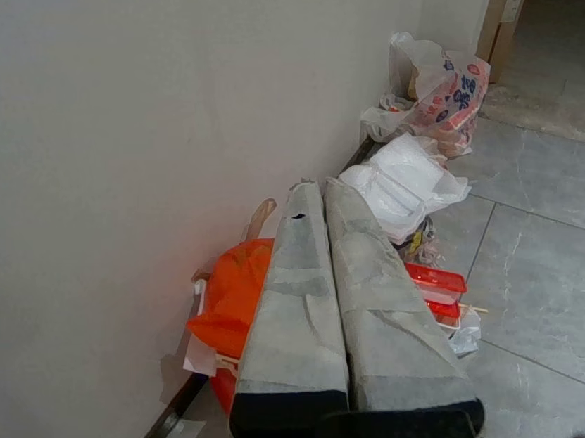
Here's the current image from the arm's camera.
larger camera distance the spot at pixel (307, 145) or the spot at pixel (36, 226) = spot at pixel (307, 145)
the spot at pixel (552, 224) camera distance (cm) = 111.0
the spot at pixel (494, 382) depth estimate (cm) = 83.6
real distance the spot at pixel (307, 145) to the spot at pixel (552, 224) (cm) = 63.9
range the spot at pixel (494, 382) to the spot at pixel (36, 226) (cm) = 78.8
